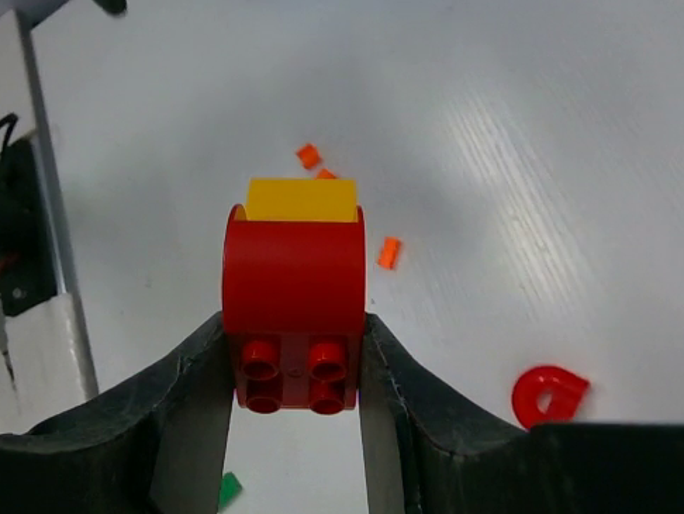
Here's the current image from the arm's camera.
Please report the distance between the lens and the point at [90, 411].
=> roughly 3 in
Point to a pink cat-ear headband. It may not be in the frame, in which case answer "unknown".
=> unknown
Can you see a red rounded brick? Write 1 for yes and 0 for no.
=> 1
Tell me the distance from the viewpoint to the point at [361, 131].
=> roughly 18 in
